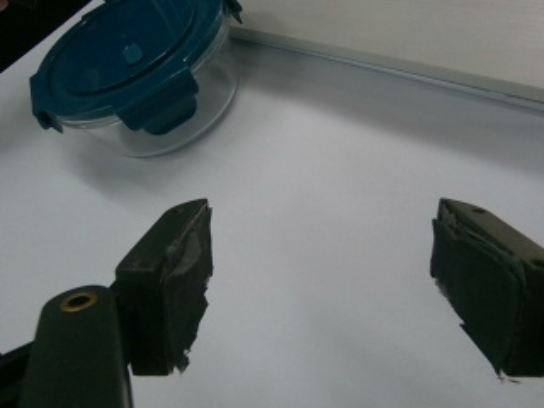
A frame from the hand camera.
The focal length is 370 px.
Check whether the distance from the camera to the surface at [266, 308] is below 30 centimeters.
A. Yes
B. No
A
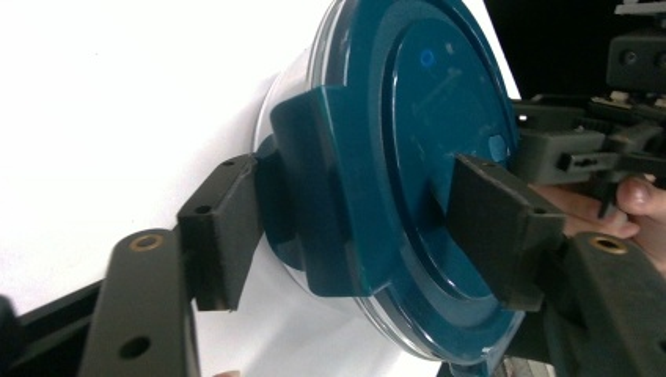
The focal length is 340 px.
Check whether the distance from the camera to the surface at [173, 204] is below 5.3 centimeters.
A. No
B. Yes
A
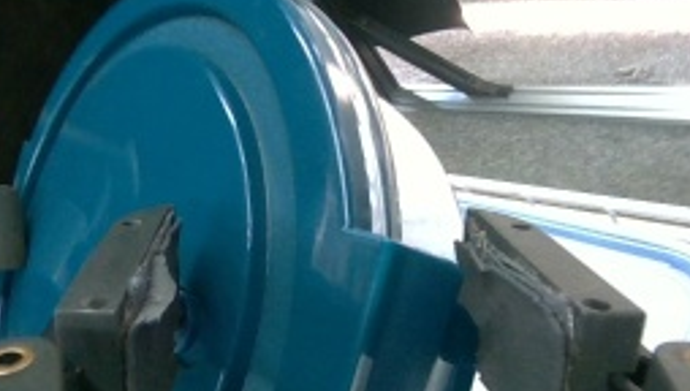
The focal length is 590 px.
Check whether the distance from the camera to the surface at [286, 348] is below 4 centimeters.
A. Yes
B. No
B
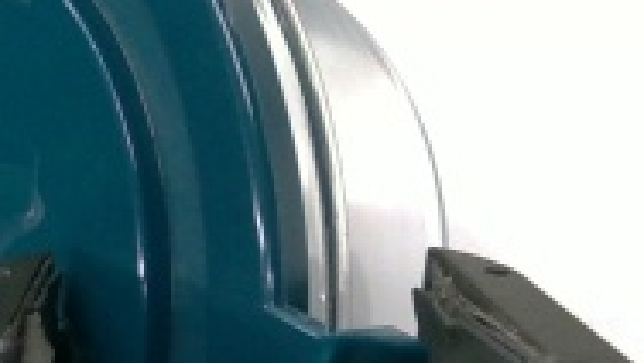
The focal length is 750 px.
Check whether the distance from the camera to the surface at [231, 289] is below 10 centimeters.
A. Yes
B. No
A
